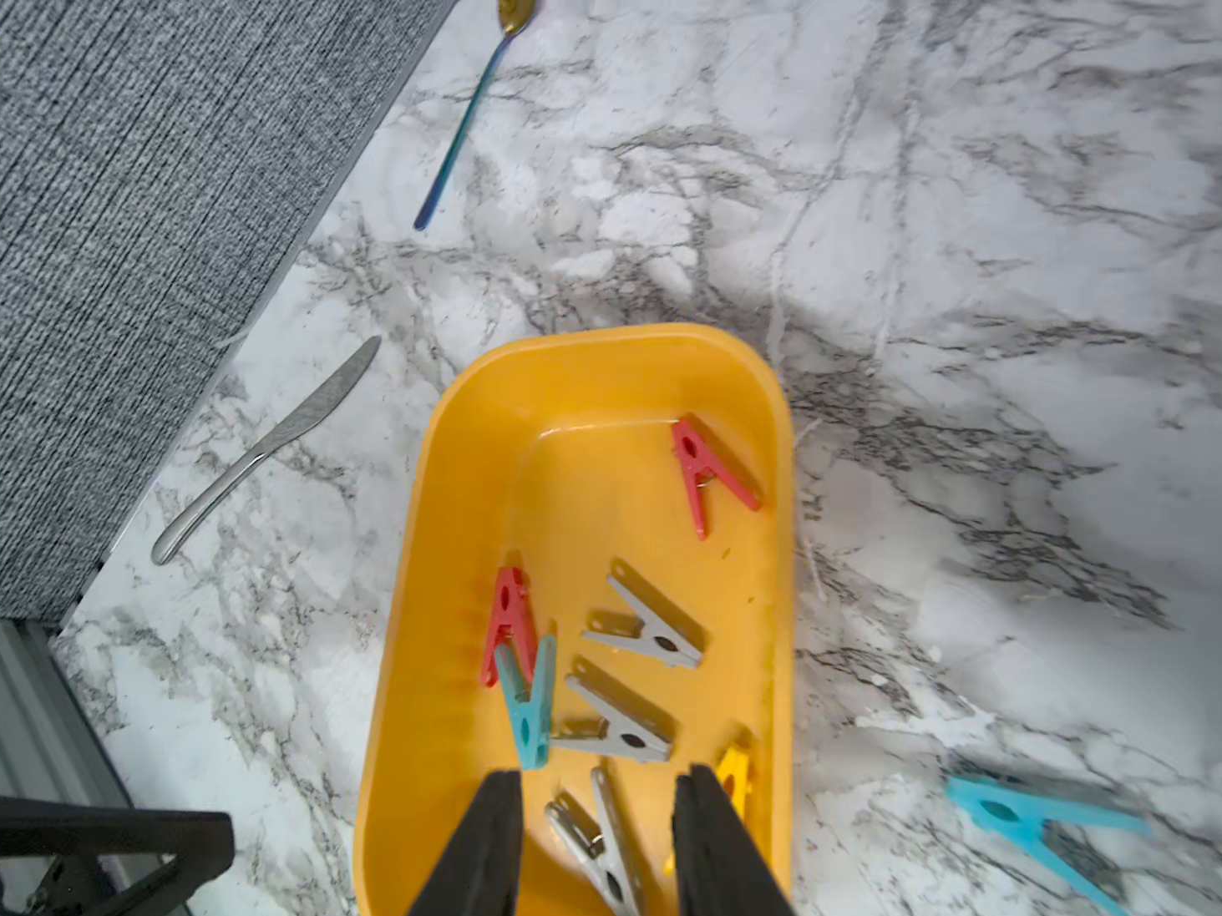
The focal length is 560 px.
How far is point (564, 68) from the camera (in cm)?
39.0
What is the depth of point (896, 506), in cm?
24.3
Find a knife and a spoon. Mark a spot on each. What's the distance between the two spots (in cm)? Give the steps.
Knife: at (267, 447), depth ≈ 39.6 cm
Spoon: at (471, 113), depth ≈ 41.2 cm
Difference across the image ≈ 26.9 cm
Depth difference = 41.2 - 39.6 = 1.6 cm
Straight-line distance = √(difference across the image² + depth difference²) = √(26.9² + 1.6²) = 26.9 cm
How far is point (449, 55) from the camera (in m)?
0.440
